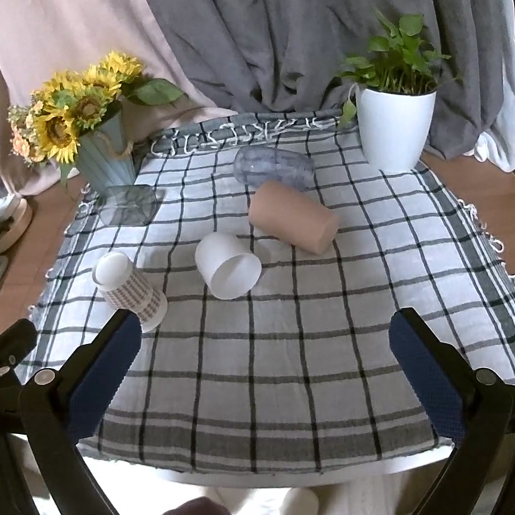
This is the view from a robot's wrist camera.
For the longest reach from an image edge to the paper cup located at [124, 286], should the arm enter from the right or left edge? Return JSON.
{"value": "right"}
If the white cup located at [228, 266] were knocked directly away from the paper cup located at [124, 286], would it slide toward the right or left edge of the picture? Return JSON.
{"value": "right"}
